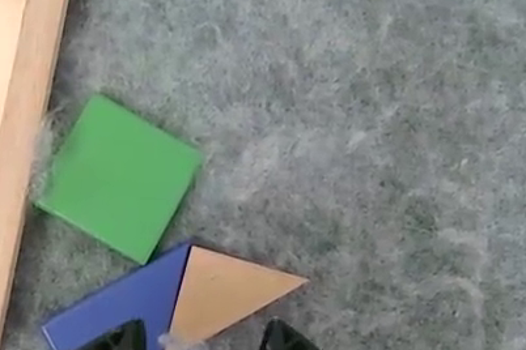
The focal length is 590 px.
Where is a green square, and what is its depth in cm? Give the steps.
Position in the image: (121, 174)
Opposite edges: (61, 146), (175, 210)
Apparent span = sqrt((175 - 61)^2 + (210 - 146)^2) = 131 px
True span: about 3.6 cm
Depth = focal length * true span / apparent span = 590 * 3.6 / 131 = 16.2 cm
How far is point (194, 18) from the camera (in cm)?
17.2
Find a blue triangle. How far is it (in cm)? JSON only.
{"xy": [144, 295], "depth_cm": 16.3}
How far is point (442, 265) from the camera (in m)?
0.183
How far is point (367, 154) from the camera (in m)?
0.180
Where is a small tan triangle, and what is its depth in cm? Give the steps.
Position in the image: (225, 289)
Opposite edges: (195, 247), (236, 321)
Apparent span = sqrt((236 - 195)^2 + (321 - 247)^2) = 85 px
True span: about 2.4 cm
Depth = focal length * true span / apparent span = 590 * 2.4 / 85 = 16.7 cm
